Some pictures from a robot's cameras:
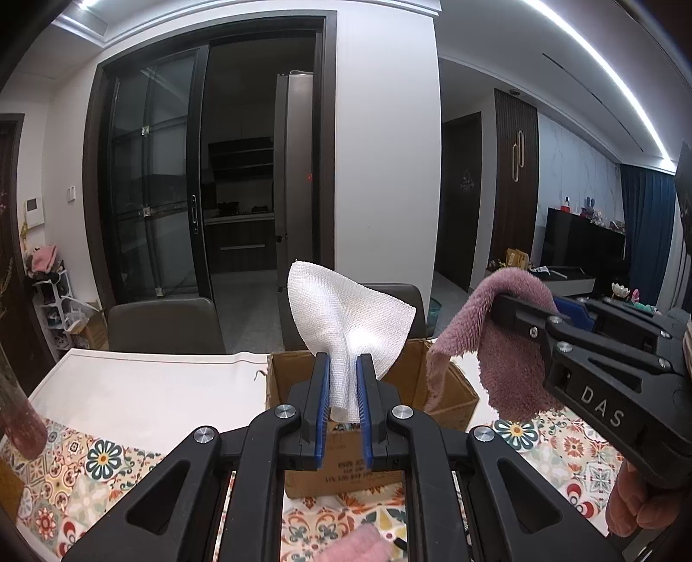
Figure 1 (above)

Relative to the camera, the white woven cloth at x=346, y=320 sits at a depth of 14cm.
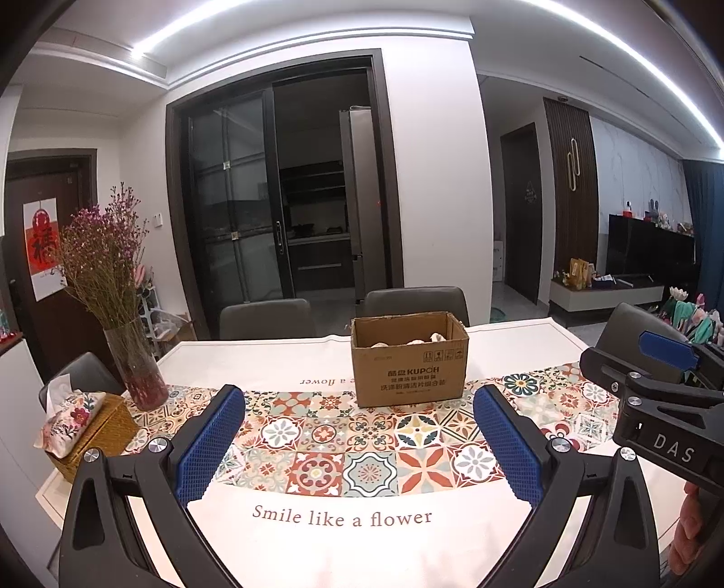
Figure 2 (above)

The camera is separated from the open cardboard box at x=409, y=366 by 53cm.
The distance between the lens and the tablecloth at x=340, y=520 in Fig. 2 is 32cm.
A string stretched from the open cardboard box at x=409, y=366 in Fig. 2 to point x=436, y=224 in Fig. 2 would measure 125cm.
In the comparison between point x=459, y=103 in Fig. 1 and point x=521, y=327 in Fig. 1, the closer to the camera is point x=521, y=327 in Fig. 1.
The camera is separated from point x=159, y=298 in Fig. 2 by 178cm.
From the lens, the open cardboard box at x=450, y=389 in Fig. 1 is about 32cm away.
